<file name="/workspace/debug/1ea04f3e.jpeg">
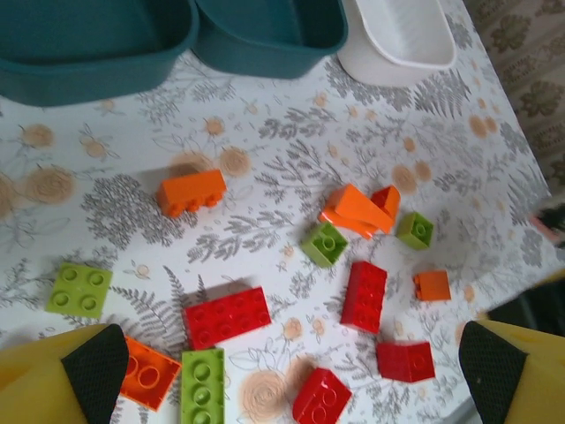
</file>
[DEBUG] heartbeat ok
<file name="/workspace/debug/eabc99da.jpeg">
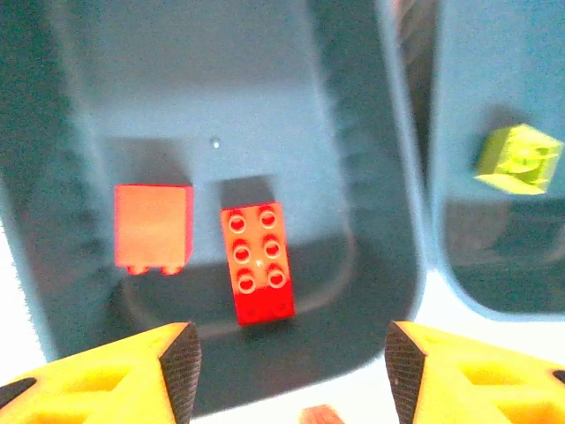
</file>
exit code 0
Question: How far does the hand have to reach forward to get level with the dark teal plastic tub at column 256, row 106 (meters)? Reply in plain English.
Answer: 0.135 m ahead.

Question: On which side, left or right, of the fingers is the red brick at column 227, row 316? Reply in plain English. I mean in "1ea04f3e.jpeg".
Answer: I'm going with left.

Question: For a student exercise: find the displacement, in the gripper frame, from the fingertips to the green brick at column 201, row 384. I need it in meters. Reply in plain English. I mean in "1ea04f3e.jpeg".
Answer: 0.064 m left, 0.151 m down and 0.101 m forward to get there.

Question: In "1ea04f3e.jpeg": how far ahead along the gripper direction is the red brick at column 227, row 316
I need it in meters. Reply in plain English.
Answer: The red brick at column 227, row 316 is 0.132 m ahead.

